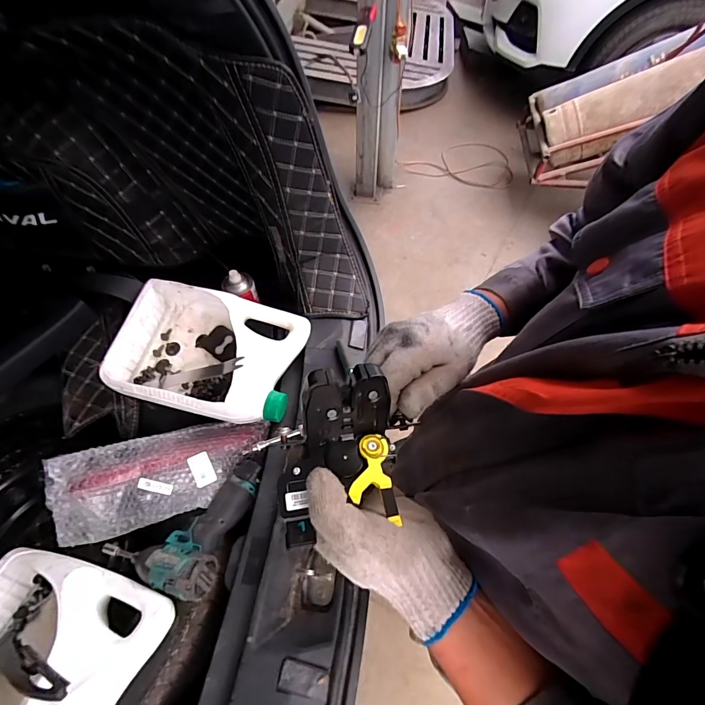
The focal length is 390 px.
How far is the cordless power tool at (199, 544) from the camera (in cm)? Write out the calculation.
Opposite edges: (104, 554), (260, 458)
True span across the line of sight ≈ 28.0 cm
Span in pixels = sqrt((260 - 104)^2 + (554 - 458)^2) = 183 px
Depth = focal length * true span / span in pixels = 390 * 28.0 / 183 = 59.7 cm
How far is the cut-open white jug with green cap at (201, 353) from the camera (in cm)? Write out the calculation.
Opposite edges: (104, 357), (285, 406)
True span across the line of sight ≈ 33.0 cm
Span in pixels = sqrt((285 - 104)^2 + (406 - 357)^2) = 188 px
Depth = focal length * true span / span in pixels = 390 * 33.0 / 188 = 68.5 cm
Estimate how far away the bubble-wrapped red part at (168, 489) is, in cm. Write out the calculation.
Opposite edges: (43, 481), (268, 431)
True span across the line of sight ≈ 36.8 cm
Span in pixels = sqrt((268 - 43)^2 + (481 - 431)^2) = 230 px
Depth = focal length * true span / span in pixels = 390 * 36.8 / 230 = 62.4 cm
